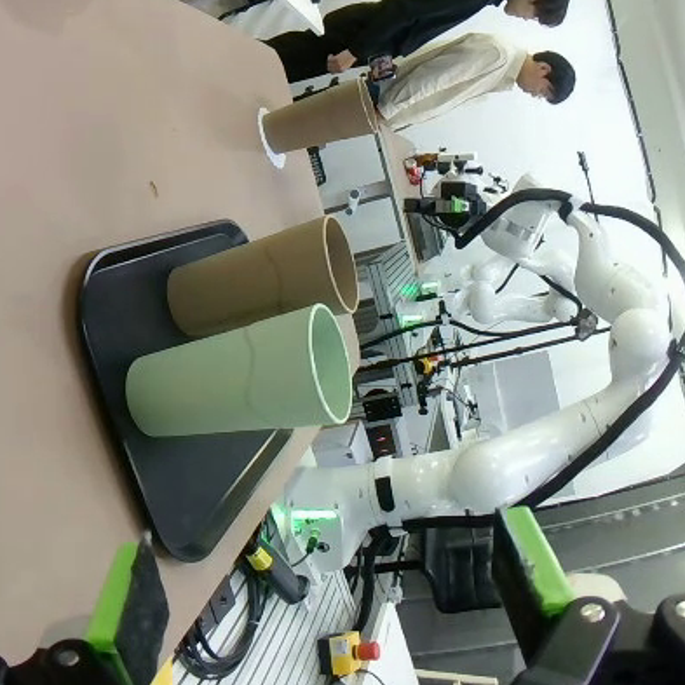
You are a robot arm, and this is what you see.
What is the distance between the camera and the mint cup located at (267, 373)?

The depth is 40.8 centimeters.

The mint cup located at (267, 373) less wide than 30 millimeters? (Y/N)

N

